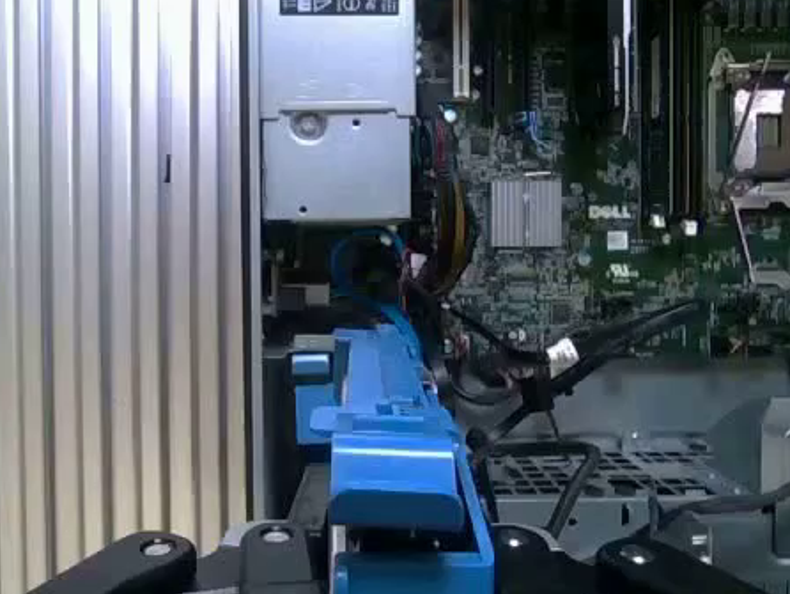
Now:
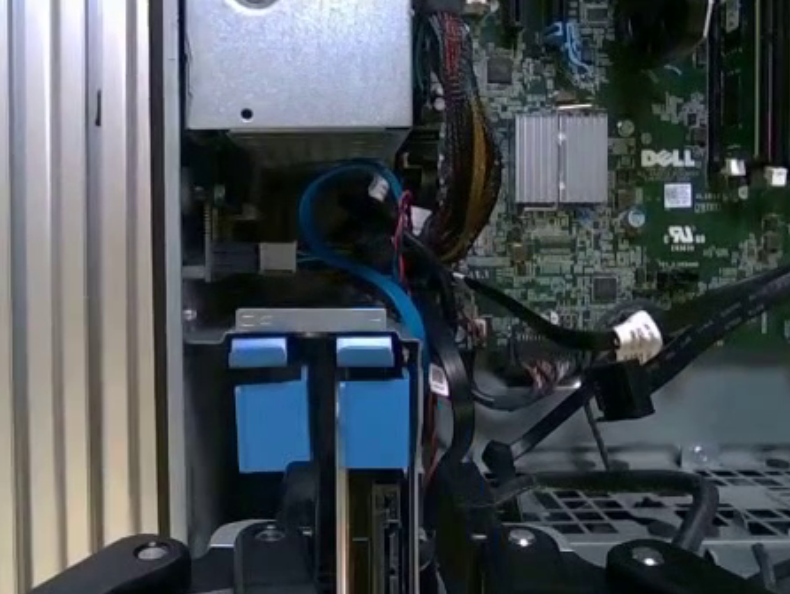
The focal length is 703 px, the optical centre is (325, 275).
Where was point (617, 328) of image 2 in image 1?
[548, 350]
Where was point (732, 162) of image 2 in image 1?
[655, 217]
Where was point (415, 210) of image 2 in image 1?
[414, 256]
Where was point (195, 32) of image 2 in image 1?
[270, 155]
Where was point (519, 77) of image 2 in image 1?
[495, 149]
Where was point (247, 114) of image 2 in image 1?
[303, 209]
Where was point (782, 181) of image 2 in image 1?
[693, 231]
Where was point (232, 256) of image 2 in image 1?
[286, 296]
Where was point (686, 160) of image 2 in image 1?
[623, 213]
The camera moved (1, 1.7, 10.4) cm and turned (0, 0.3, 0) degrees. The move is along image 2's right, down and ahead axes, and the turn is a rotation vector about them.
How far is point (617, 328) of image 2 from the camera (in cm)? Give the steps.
Match in image 1: (548, 350)
Lens distortion: small
Corrected for the turn = (548, 350) rotated by (0, -0.3, 0) degrees = (544, 350)
Disparity in x = 544 - 617 = -73 px
Pixels from centre = 544 - 325 = 219 px
Depth = (focal length * move right - pixels from centre * move ahead) / disparity = (703 * 1 - 219 * 10.4) / (-73) = (703 - 2277.6) / (-73) = -1574.6 / (-73) = 21.6 cm
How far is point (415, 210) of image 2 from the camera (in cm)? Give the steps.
Match in image 1: (414, 256)
Lens distortion: small
Corrected for the turn = (414, 256) rotated by (0, -0.3, 0) degrees = (410, 256)
Disparity in y = 256 - 210 = 46 px
Pixels from centre = 256 - 275 = -19 px
Depth = (focal length * move down - pixels from centre * move ahead) / disparity = (703 * 1.7 - (-19) * 10.4) / 46 = (1195.1 - (-197.6)) / 46 = 1392.7 / 46 = 30.3 cm
